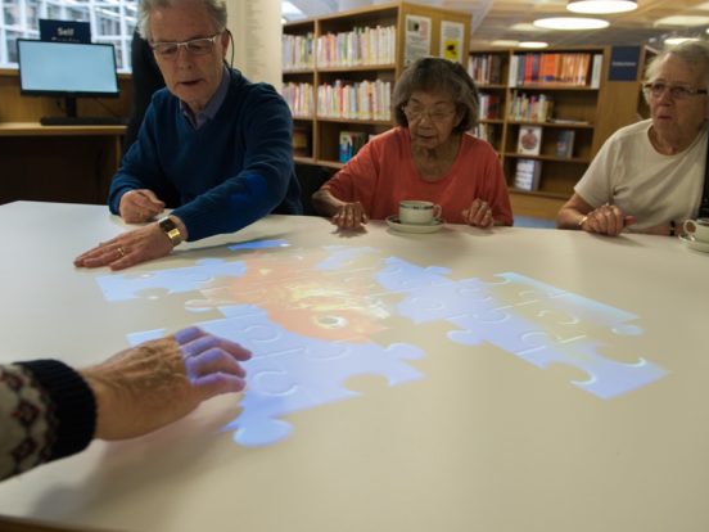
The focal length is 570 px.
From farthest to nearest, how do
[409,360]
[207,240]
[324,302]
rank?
[207,240]
[324,302]
[409,360]

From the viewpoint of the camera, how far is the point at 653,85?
6.50ft

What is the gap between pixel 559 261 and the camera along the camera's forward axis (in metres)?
1.44

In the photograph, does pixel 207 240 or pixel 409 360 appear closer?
pixel 409 360

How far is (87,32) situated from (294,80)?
91.0 inches

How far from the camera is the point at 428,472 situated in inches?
23.7

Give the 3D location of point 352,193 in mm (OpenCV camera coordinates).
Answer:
(-7, -283, 2225)

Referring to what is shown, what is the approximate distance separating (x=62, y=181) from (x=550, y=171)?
209 inches

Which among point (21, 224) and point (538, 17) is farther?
point (538, 17)

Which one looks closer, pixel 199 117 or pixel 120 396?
pixel 120 396

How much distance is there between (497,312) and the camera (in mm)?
1063

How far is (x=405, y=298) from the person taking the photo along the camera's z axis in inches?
44.1

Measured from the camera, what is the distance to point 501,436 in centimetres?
67

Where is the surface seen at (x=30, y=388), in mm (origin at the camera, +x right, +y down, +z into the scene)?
(-316, 120, 559)

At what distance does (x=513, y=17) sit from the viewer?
365 inches

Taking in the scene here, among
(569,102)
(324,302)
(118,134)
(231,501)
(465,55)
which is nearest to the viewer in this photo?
(231,501)

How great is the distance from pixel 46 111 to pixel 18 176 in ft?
1.58

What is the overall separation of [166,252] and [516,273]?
0.83 metres

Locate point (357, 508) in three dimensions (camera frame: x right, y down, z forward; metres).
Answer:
(0.00, 0.23, 0.55)

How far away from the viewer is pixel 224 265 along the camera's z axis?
1.31 metres

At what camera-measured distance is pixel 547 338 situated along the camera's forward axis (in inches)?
37.7

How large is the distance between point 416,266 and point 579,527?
85cm

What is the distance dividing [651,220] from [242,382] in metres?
1.80
